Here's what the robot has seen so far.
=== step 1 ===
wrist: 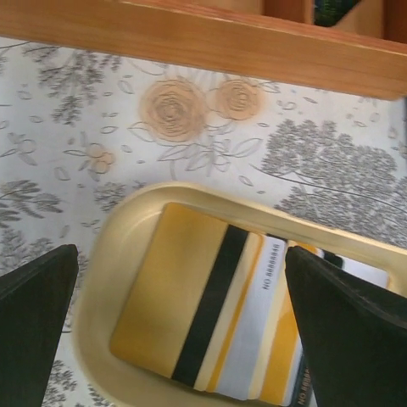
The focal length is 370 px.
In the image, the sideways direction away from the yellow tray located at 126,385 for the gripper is right.
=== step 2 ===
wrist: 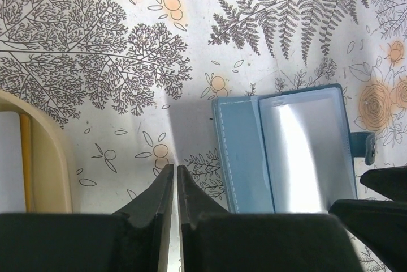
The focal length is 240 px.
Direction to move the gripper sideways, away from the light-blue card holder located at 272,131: left.
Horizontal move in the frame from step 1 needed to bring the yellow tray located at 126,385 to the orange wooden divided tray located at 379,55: right.
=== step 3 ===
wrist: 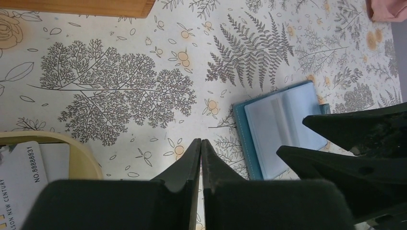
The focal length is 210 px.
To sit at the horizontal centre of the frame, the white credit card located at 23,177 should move right.
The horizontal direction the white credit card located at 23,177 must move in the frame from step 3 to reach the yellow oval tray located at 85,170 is right.
